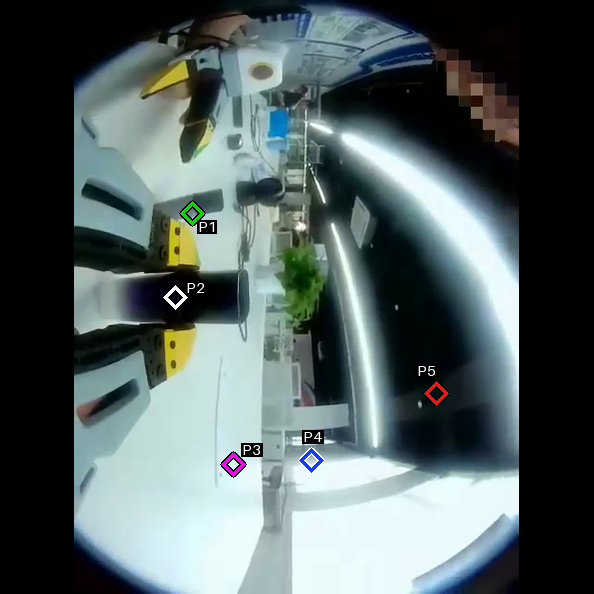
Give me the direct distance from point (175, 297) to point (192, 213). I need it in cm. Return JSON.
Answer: {"result_cm": 12.1}
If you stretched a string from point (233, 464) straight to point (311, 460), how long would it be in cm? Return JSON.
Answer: {"result_cm": 398.1}
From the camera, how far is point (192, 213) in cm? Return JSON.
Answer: {"result_cm": 16.6}
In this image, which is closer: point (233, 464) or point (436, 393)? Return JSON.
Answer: {"result": "point (233, 464)"}
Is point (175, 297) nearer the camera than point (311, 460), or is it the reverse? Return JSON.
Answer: {"result": "point (175, 297)"}
